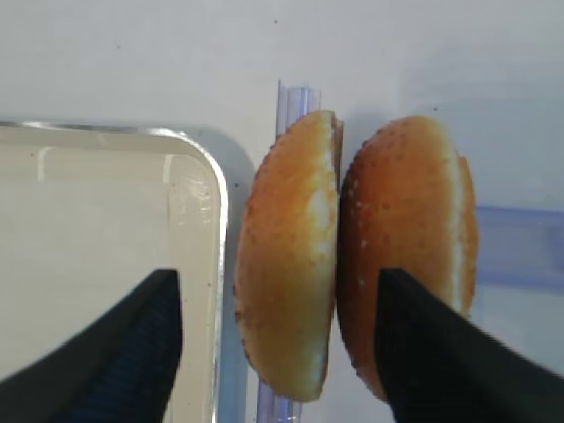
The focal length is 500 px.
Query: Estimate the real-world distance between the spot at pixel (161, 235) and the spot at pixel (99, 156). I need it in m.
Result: 0.049 meters.
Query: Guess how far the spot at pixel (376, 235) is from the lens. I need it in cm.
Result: 14.0 centimeters.
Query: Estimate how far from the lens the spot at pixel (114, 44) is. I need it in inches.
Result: 9.4 inches.
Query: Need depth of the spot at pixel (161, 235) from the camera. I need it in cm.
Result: 24.0 centimeters.
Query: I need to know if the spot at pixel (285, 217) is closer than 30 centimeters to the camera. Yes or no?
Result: Yes.
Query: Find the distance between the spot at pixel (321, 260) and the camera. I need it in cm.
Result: 12.5 centimeters.
